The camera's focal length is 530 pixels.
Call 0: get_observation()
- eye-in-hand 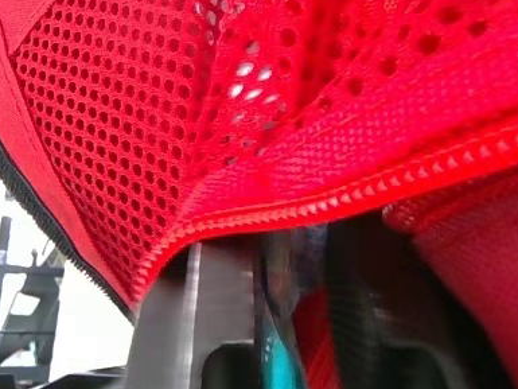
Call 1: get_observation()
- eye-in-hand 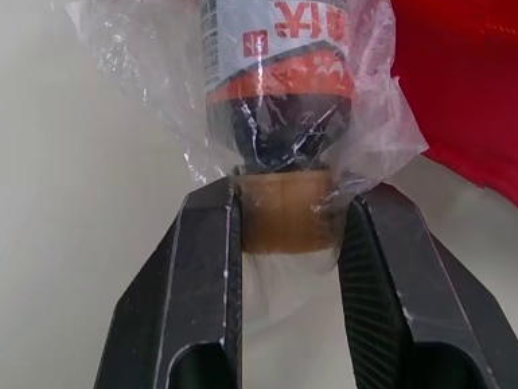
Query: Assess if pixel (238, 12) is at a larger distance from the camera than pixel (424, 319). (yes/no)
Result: Yes
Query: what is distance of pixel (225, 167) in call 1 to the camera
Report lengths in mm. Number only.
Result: 89
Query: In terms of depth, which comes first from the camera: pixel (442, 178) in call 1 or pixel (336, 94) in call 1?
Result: pixel (336, 94) in call 1
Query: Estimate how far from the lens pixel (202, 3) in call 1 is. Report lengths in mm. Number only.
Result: 90
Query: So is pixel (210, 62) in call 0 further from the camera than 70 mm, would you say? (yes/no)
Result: Yes
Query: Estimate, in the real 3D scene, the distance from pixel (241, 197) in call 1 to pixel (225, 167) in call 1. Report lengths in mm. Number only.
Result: 7
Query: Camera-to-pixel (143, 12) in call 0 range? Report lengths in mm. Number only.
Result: 109
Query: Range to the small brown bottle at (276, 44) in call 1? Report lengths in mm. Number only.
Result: 84
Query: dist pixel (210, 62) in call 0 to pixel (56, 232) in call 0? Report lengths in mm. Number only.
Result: 64
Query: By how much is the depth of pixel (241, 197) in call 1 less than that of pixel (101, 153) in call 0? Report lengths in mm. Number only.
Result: 30
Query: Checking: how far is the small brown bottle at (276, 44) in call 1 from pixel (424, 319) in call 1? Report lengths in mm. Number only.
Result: 47
